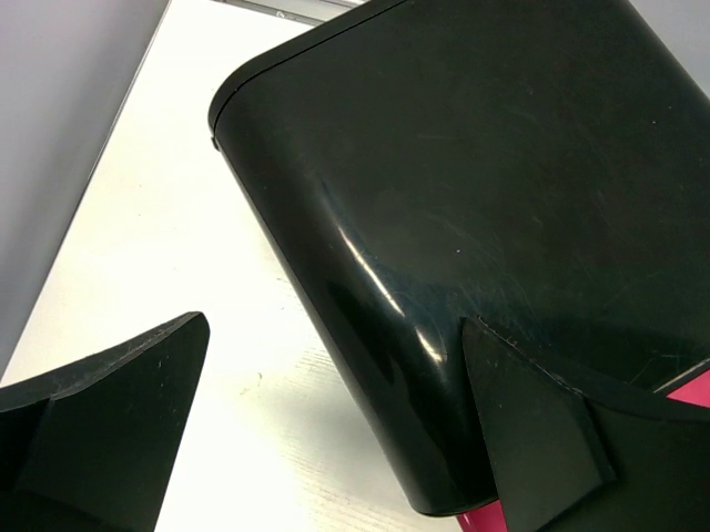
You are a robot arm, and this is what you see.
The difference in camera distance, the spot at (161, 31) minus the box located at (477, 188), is 242 millimetres.
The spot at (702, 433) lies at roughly 49 millimetres from the camera.
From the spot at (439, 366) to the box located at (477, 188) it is 67 millimetres.
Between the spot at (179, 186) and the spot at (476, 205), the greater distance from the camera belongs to the spot at (179, 186).
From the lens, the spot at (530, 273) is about 155 millimetres away.
